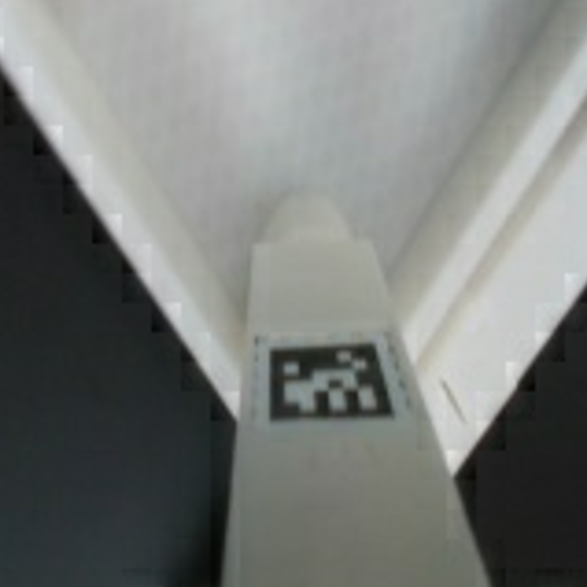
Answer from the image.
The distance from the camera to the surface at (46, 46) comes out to 15.6 cm.
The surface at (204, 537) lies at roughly 20.3 cm from the camera.
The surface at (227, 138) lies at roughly 17.9 cm from the camera.
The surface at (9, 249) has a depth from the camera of 18.2 cm.
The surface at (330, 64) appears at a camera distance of 17.7 cm.
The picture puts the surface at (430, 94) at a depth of 18.0 cm.
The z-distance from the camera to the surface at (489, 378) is 16.9 cm.
